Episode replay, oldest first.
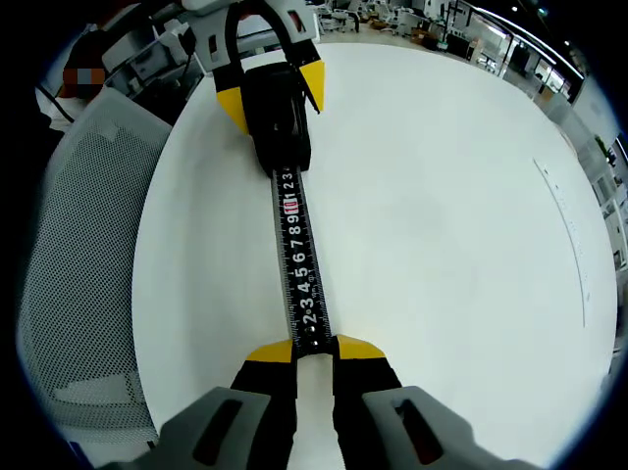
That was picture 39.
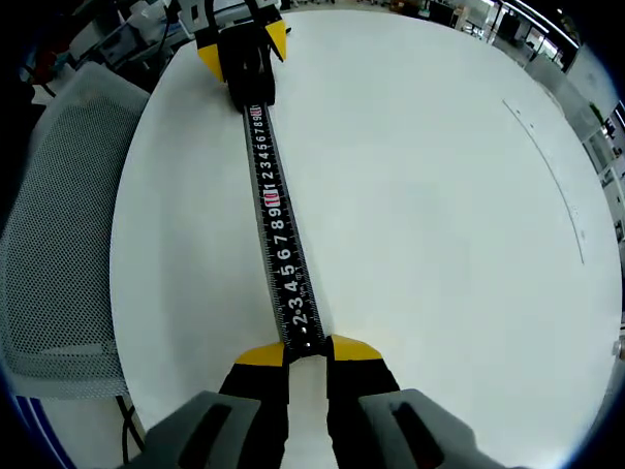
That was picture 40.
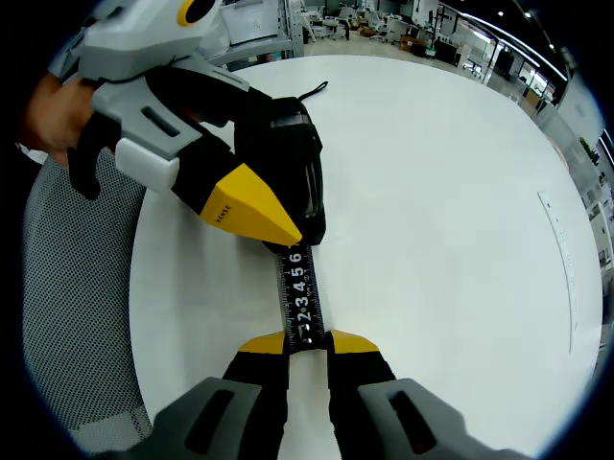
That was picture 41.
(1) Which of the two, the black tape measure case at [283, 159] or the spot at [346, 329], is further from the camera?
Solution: The spot at [346, 329].
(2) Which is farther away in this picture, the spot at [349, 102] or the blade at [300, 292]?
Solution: The spot at [349, 102].
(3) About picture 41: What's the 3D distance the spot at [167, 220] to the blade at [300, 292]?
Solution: 6.1 inches.
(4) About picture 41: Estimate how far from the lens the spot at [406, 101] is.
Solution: 9.1 inches.
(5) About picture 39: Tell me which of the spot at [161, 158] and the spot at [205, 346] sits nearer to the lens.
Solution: The spot at [205, 346].
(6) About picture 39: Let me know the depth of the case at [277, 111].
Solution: 4.9 inches.
